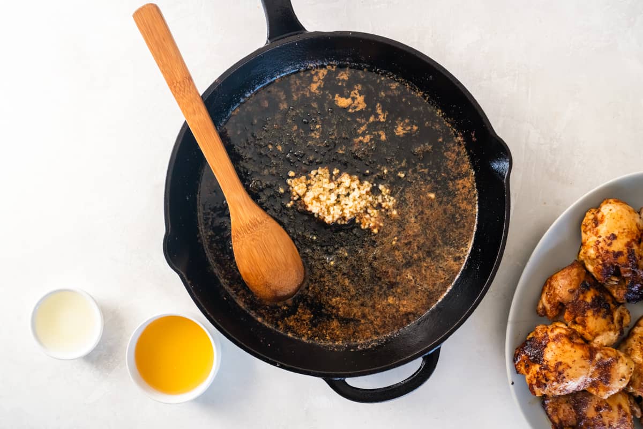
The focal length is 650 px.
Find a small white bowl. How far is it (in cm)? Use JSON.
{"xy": [154, 391], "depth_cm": 62.8}
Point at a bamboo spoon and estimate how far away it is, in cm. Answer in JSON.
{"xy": [247, 216], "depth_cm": 58.3}
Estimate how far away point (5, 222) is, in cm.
66.7
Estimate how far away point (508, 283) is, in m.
0.642
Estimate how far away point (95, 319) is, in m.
0.638
